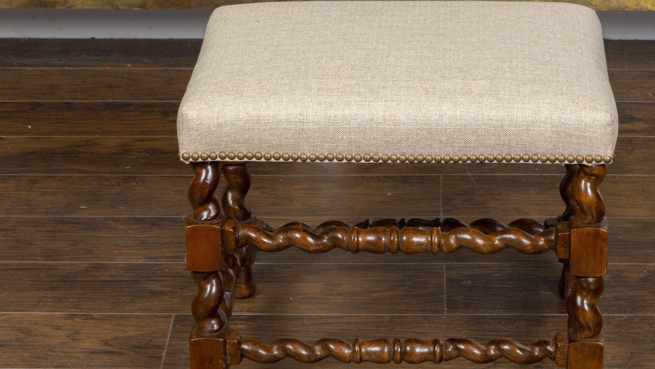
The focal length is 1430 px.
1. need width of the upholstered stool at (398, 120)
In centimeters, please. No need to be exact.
50 centimeters.
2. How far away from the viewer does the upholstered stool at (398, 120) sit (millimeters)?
1588 millimeters.
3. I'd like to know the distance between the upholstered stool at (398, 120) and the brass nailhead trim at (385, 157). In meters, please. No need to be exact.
0.05 meters.
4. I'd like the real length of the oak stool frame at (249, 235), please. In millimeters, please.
488 millimeters.
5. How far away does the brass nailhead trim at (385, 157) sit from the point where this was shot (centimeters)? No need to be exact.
161 centimeters.
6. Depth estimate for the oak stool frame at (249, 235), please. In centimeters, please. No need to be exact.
169 centimeters.
